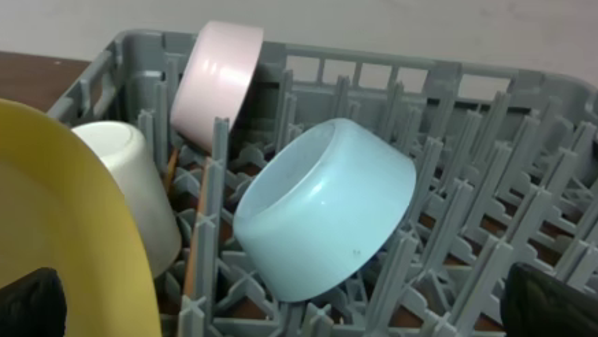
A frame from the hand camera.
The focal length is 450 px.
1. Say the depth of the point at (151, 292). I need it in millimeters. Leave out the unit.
213
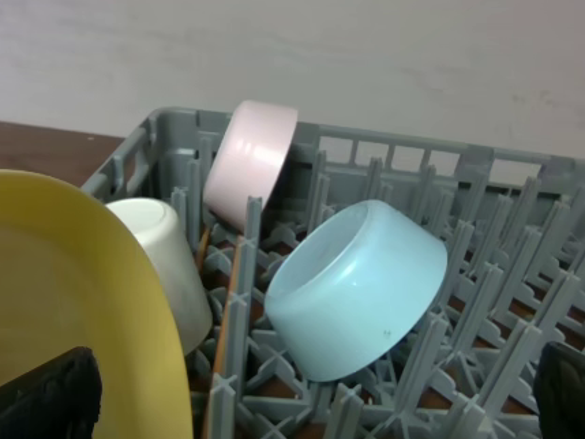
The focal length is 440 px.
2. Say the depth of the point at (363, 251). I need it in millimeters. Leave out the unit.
228
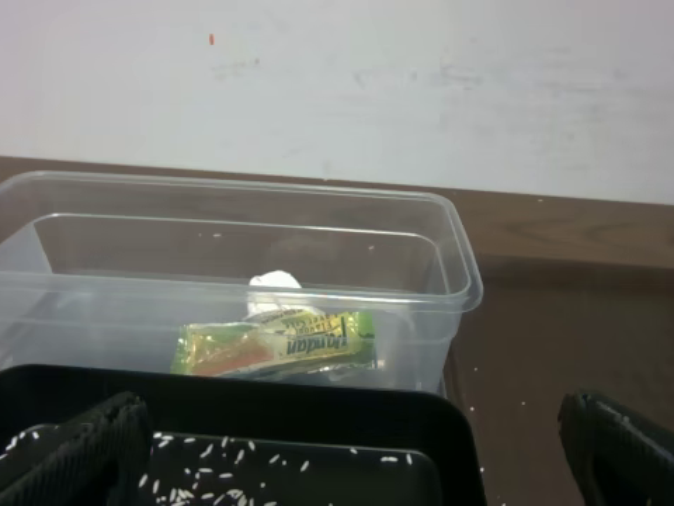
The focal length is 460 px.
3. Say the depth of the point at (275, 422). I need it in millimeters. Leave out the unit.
271
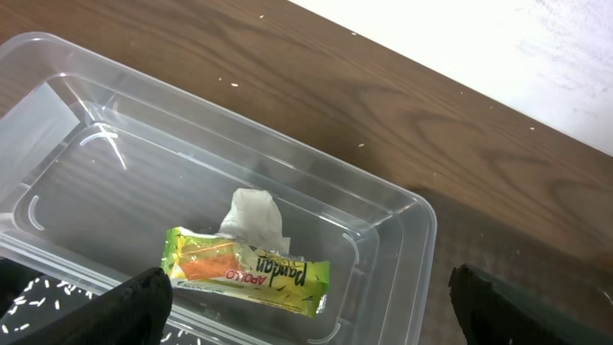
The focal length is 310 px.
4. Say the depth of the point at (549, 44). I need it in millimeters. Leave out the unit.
365
